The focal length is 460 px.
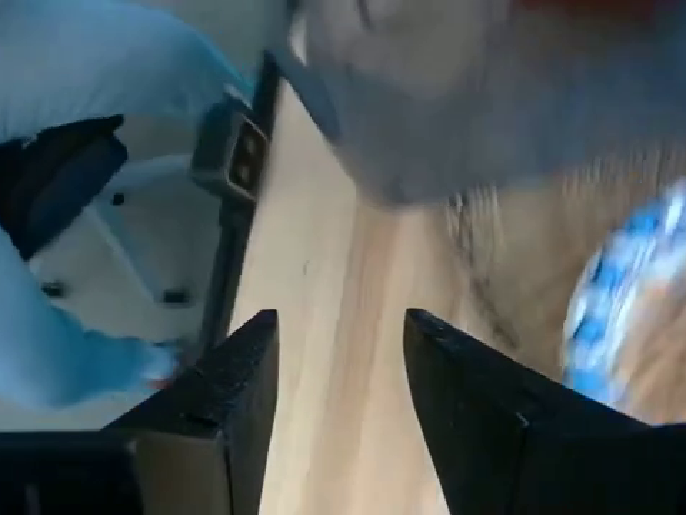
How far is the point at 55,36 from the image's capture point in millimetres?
557

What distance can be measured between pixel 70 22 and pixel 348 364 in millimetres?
568

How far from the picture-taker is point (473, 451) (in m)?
0.076

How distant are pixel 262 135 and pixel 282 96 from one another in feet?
0.134

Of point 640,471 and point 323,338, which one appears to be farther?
point 323,338

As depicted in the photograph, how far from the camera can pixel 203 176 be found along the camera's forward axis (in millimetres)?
263

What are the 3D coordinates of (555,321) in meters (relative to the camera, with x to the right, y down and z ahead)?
(0.117, 0.035, 0.265)

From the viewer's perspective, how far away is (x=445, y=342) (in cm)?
8.9

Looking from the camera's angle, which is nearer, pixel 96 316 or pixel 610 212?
pixel 610 212

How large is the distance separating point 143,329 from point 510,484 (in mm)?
1289

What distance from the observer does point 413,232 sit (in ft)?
0.951

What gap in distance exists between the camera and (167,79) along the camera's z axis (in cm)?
65.5

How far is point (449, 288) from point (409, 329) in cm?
18.3

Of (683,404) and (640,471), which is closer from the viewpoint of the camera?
(640,471)

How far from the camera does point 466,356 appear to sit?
0.271 ft

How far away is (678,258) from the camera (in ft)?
0.825

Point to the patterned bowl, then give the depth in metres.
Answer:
(680, 309), 0.246 metres

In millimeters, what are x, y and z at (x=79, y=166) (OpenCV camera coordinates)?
(-410, -141, 692)
